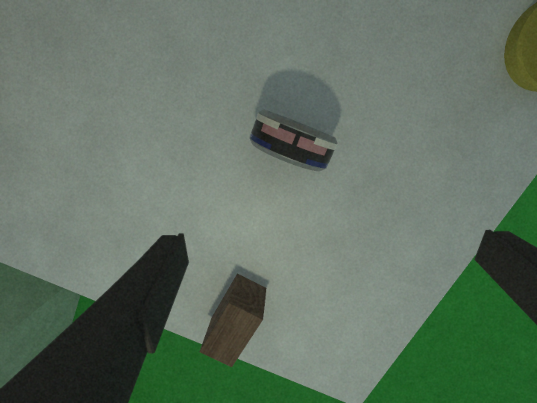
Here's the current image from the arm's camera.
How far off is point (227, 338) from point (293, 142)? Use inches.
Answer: 9.6 inches
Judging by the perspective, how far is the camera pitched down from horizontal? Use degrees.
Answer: 73°
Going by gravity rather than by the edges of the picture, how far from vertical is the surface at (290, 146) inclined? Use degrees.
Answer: 87°
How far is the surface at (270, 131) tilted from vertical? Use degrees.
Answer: 55°
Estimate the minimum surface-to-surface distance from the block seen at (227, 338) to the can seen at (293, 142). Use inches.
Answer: 6.9 inches
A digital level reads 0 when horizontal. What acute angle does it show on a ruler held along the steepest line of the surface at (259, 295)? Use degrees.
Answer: 90°
